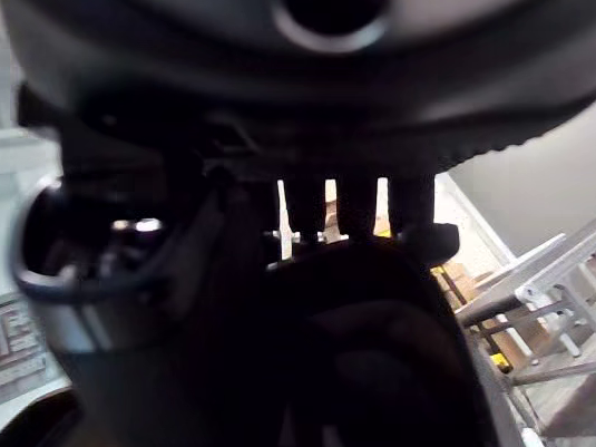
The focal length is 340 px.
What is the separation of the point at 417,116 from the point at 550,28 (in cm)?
2.0

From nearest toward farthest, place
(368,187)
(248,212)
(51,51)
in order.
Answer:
(51,51), (248,212), (368,187)

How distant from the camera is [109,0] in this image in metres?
0.046

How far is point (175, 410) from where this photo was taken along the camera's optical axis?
0.219ft

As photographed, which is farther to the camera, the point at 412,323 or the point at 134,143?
the point at 412,323

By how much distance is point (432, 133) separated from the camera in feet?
0.198

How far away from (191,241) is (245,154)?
2.0cm

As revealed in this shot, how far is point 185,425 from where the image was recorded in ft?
0.224

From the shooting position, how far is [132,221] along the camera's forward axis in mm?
66

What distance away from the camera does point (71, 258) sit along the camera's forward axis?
65 mm

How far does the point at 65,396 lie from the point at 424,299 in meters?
0.166

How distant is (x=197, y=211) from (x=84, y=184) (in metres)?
0.022

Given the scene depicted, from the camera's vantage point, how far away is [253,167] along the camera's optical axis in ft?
0.238

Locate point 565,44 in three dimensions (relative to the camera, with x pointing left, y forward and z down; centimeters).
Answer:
(-3.8, 4.8, -2.6)

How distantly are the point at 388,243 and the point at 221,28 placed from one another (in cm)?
7.8

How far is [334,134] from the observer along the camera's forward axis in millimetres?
61

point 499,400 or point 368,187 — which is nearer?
point 499,400

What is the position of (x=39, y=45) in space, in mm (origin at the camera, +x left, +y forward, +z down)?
(39, 52, -27)

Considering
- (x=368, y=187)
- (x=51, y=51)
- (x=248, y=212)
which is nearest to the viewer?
(x=51, y=51)

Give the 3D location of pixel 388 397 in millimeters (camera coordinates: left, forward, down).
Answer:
(-23, 84, 44)

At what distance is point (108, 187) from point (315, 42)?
4.6 cm

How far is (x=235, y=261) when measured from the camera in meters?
0.075

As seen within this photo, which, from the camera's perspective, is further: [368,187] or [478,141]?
[368,187]
